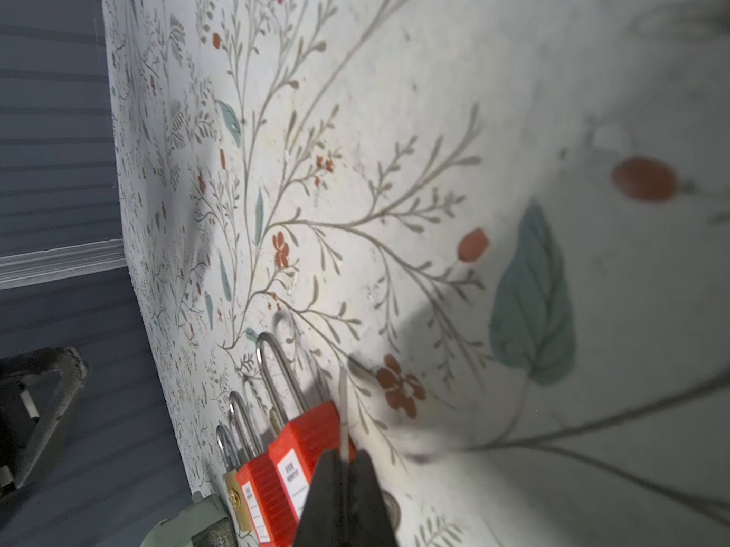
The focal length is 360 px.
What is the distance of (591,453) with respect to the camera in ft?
0.223

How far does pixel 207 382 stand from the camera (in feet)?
1.101

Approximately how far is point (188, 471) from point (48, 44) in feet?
2.081

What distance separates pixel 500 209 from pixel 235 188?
14.5 centimetres

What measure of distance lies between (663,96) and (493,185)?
0.088 feet

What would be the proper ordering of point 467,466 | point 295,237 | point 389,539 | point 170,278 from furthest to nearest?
point 170,278 → point 295,237 → point 467,466 → point 389,539

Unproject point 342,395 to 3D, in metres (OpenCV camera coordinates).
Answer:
(-0.009, 0.043, 0.133)

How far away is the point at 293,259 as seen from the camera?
0.144 meters

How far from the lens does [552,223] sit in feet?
0.211

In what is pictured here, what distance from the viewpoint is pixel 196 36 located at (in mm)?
176

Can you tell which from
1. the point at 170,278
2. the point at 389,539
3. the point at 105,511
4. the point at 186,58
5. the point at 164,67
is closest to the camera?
the point at 389,539

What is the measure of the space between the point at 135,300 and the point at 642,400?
934 mm

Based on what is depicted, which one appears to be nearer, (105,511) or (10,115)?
(10,115)

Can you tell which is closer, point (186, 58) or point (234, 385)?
point (186, 58)

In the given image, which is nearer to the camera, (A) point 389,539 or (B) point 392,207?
(A) point 389,539

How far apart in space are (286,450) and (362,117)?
116mm

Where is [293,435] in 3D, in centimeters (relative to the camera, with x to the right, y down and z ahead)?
(-2.7, 5.6, 13.0)

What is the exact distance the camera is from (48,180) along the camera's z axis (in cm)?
57.6

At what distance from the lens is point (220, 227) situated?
0.209 meters

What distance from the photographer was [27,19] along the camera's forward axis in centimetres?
38.4

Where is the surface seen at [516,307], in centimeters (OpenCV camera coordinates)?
(3.0, 0.6, 7.3)

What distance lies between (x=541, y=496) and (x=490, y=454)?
0.040 ft

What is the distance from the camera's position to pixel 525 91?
63 mm
